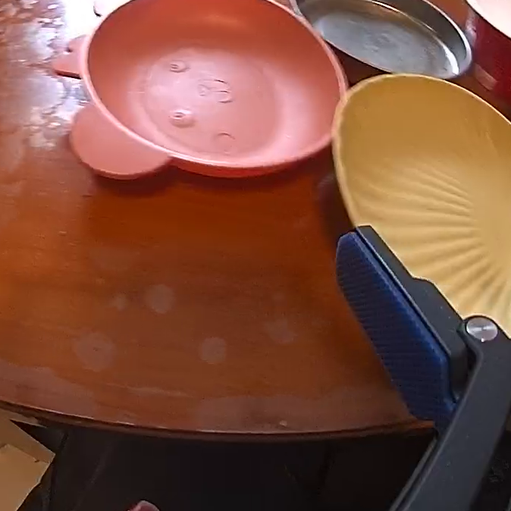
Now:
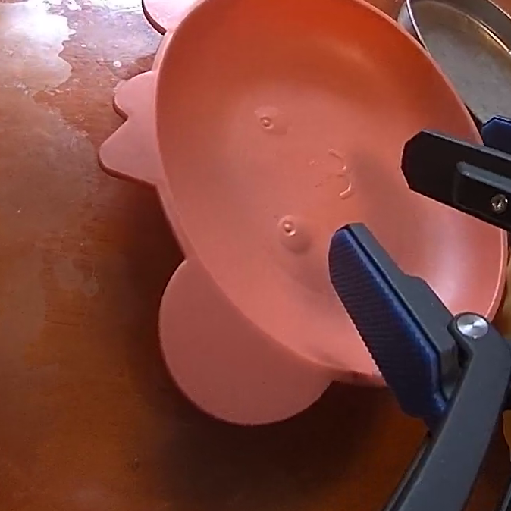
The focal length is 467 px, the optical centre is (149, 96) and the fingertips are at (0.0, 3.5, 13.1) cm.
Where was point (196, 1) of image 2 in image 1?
[122, 4]
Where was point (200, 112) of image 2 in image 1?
[123, 62]
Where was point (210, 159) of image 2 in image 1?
[130, 85]
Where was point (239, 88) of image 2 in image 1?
[154, 51]
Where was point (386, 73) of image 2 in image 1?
[261, 30]
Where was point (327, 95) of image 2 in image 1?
[217, 49]
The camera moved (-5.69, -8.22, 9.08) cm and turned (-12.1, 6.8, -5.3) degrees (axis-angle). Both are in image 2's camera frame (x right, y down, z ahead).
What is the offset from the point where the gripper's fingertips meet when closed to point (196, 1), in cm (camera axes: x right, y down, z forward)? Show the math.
In image 1: (122, 4)
Lens distortion: small
With the camera's turn undone = (122, 4) rotated by (12.1, -6.8, 5.3) degrees = (76, -112)
Shift in x = 76 - 196 = -120 px
Pixels from centre = 76 - 149 = -73 px
Depth = (focal length · move right - pixels from centre · move ahead) / shift = (467 · (-5.69) - (-73) · 9.08) / (-120) = (-2657.23 - (-662.84)) / (-120) = -1994.39 / (-120) = 16.6 cm
Right of the camera = (x - centre x) · depth / focal length = (196 - 149) · 16.6 / 467 = 1.7 cm
Down from the camera = (y - centre y) · depth / focal length = (1 - 96) · 16.6 / 467 = -3.4 cm
Offset = (right, down, depth) - fingertips = (1.7, -3.4, 16.6) - (0.0, 3.5, 13.1) = (1.7, -6.9, 3.5) cm
Between the fingers? no
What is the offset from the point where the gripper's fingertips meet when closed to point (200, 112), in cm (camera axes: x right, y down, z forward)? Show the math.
In image 1: (123, 62)
Lens distortion: small
With the camera's turn undone = (123, 62) rotated by (12.1, -6.8, 5.3) degrees = (73, -47)
Shift in y = -47 - 112 = -159 px
Pixels from centre = -47 - 96 = -143 px
Depth = (focal length · move down - pixels from centre · move ahead) / shift = (467 · (-8.22) - (-143) · 9.08) / (-159) = (-3838.74 - (-1298.44)) / (-159) = -2540.3 / (-159) = 16.0 cm
Right of the camera = (x - centre x) · depth / focal length = (200 - 149) · 16.0 / 467 = 1.7 cm
Down from the camera = (y - centre y) · depth / focal length = (112 - 96) · 16.0 / 467 = 0.5 cm
Offset = (right, down, depth) - fingertips = (1.7, 0.5, 16.0) - (0.0, 3.5, 13.1) = (1.7, -3.0, 2.9) cm
Between the fingers? no
